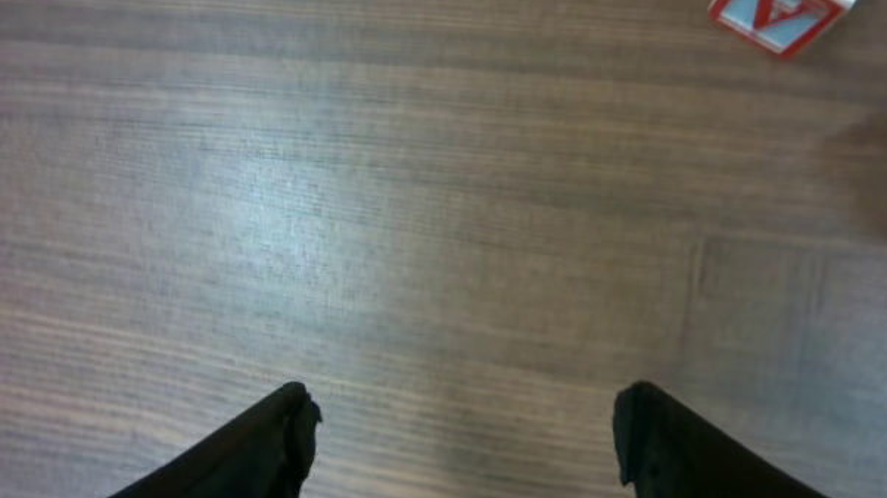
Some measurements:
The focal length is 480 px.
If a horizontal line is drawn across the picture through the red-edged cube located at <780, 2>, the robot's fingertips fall below it.
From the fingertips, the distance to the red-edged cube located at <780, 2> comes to 0.139 m.
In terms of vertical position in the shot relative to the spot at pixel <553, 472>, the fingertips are further up.
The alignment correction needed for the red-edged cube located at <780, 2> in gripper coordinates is 0.088 m to the right and 0.073 m up.
